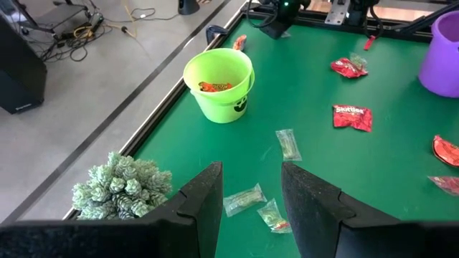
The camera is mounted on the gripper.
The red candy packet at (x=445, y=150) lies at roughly 433 millimeters from the camera.
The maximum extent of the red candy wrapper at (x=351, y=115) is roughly 80 millimeters.
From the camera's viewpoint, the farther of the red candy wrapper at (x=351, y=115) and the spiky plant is the red candy wrapper.
